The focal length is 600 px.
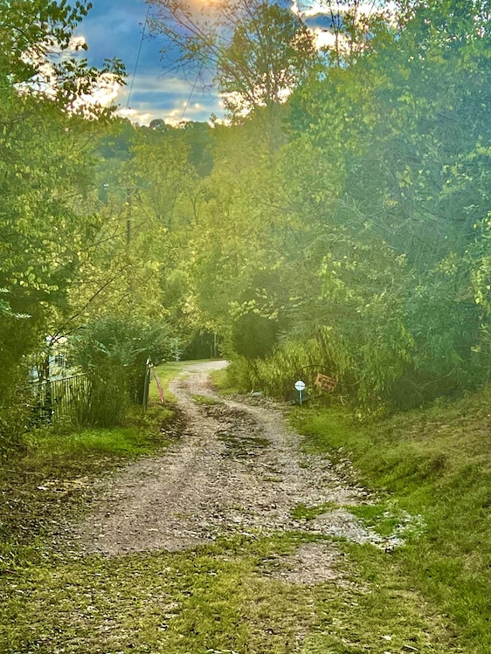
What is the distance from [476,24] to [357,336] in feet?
23.9

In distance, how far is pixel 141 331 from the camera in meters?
17.0

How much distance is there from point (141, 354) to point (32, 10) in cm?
1149

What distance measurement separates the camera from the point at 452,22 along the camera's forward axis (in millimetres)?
11323

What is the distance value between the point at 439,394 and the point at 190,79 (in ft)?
53.8

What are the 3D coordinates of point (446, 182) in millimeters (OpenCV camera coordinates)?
(3780, -2735, 11233)

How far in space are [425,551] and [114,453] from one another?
311 inches

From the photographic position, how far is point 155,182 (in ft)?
154

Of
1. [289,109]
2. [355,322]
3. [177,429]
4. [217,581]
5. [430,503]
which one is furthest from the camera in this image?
[289,109]

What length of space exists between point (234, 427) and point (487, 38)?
11470 millimetres

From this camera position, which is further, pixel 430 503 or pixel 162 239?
pixel 162 239

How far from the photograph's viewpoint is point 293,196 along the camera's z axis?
16.4 meters

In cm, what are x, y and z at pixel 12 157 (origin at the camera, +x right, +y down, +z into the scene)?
(-354, -258, 907)

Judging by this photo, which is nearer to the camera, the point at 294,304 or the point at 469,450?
the point at 469,450

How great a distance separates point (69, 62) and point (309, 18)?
594 inches

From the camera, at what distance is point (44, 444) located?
12.5m

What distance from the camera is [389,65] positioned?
12.2 metres

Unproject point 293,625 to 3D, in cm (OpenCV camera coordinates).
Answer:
(43, 269, 549)

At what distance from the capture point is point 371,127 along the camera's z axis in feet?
42.2

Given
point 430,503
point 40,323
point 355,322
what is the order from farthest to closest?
point 355,322 > point 40,323 > point 430,503

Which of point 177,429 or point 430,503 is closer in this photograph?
point 430,503

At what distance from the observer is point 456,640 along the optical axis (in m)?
5.13

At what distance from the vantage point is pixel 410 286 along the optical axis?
1181cm
